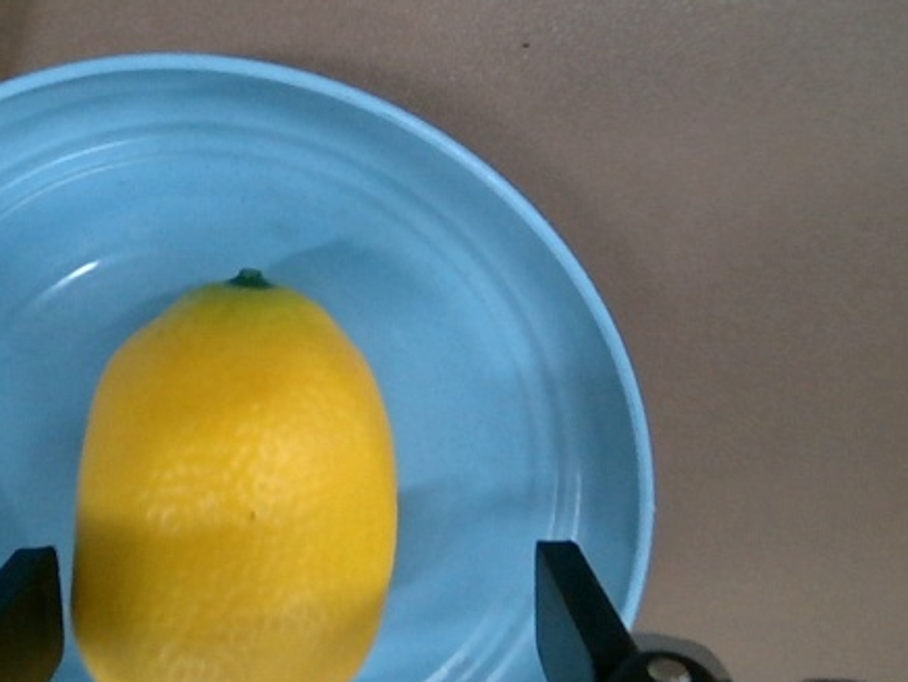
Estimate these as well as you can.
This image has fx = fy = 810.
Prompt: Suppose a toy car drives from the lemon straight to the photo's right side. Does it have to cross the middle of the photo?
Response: yes

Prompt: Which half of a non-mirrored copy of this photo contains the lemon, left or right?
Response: left

